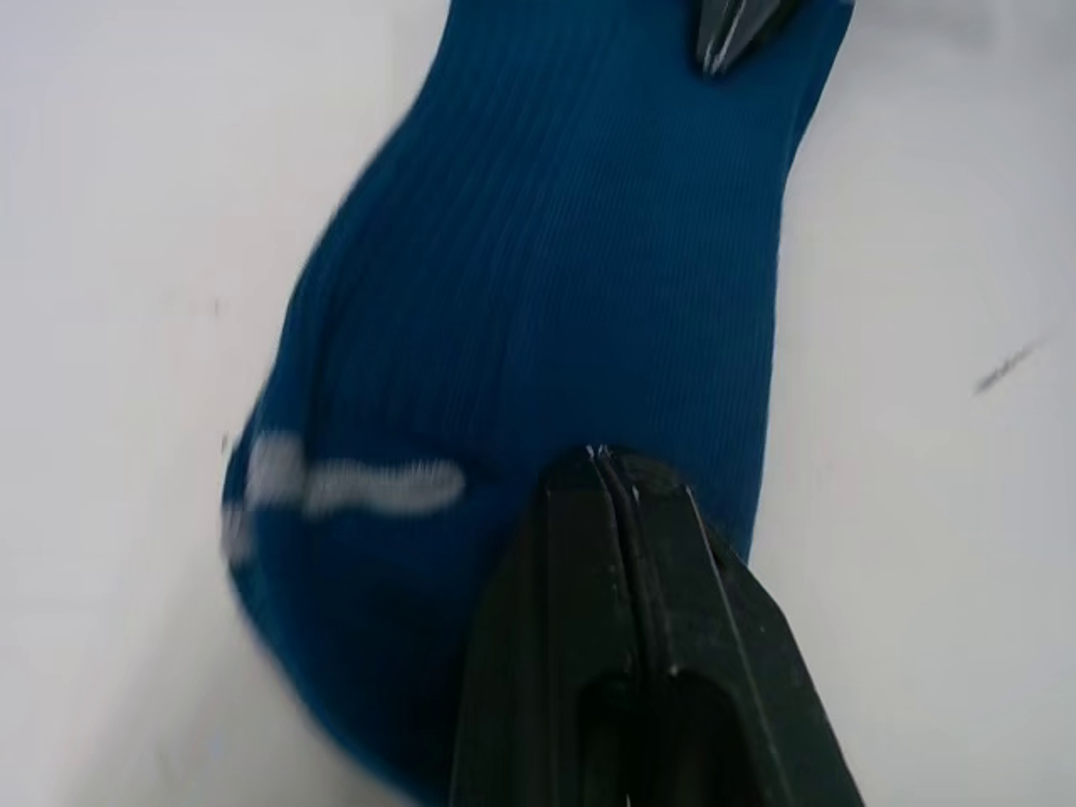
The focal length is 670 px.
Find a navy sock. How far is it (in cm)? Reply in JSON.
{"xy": [543, 276], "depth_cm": 10.7}
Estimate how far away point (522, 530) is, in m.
0.071
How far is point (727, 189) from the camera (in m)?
0.123
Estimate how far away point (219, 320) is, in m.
0.114
